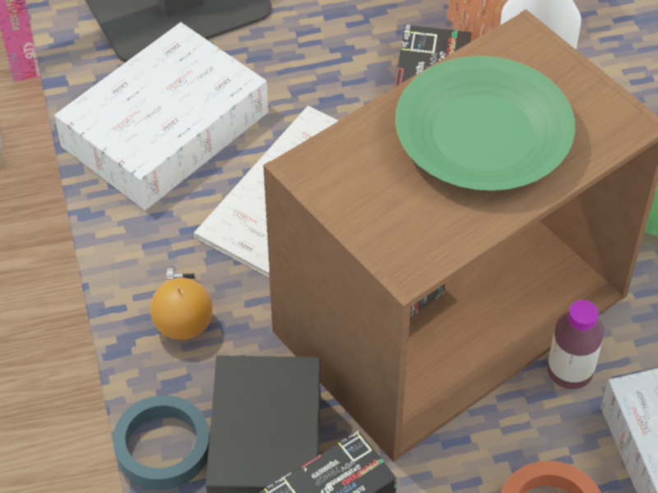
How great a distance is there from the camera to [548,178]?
1470 mm

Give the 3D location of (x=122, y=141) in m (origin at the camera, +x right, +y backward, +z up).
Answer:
(-0.246, -1.807, 0.125)

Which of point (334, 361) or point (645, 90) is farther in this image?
point (645, 90)

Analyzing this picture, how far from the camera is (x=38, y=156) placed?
300.9 cm

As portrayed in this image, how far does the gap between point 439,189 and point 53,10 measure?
78.2 cm

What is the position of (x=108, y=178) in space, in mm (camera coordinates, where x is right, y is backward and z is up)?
(-267, -1837, 82)

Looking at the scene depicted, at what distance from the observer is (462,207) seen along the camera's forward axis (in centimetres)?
144.9

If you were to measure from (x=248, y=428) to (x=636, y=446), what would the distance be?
1.310 feet

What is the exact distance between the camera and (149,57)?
1891 millimetres

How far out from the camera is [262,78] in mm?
1870

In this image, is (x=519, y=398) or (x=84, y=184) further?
(x=84, y=184)

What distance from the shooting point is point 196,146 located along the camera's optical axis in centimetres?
182.9

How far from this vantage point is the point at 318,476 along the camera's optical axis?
54.91 inches

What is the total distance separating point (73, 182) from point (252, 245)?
24.5 centimetres

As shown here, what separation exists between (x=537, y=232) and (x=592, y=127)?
29.7 centimetres

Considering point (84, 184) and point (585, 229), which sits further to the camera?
point (84, 184)

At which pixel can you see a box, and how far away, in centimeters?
(162, 115), 183.3 centimeters

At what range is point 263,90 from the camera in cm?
187.6
